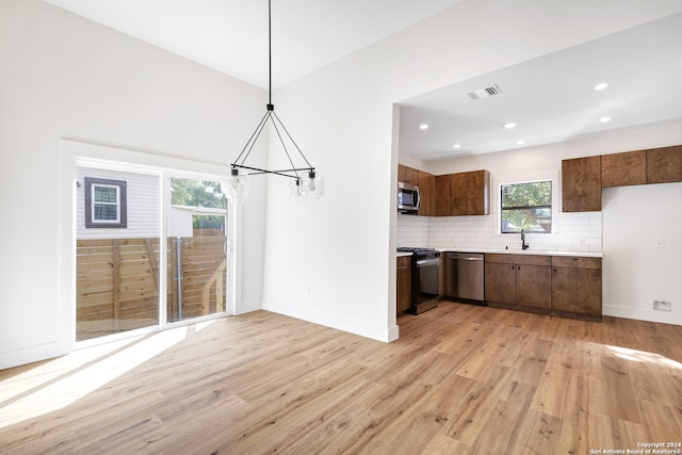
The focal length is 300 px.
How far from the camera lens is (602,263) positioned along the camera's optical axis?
15.2ft

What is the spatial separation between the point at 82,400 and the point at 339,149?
3.45 m

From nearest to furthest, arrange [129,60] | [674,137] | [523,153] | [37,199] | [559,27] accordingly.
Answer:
[559,27]
[37,199]
[129,60]
[674,137]
[523,153]

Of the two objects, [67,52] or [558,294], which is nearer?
[67,52]

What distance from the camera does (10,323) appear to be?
280cm

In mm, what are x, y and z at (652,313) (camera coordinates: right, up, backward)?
(4443, -1230, -4340)

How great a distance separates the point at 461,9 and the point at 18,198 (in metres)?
4.55

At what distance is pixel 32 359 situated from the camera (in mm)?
2908

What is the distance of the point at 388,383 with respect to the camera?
8.37 ft

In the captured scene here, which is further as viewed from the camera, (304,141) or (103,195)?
(304,141)

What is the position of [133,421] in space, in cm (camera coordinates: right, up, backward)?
(-139, -130, -204)

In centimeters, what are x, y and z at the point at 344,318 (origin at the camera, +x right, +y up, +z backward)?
(5, -115, -386)

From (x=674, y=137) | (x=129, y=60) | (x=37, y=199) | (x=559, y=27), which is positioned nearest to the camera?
(x=559, y=27)

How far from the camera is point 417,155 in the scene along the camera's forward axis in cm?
611

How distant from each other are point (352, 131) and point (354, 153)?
29 cm

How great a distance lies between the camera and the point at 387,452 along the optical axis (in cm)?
175

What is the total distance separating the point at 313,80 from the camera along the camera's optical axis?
430 centimetres

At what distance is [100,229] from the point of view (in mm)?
3412

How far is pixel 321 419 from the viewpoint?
206 centimetres

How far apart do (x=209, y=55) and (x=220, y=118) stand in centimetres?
78

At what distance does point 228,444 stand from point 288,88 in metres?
4.44

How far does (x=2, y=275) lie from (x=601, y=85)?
6.11 m

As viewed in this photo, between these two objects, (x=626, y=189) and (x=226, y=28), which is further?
(x=626, y=189)
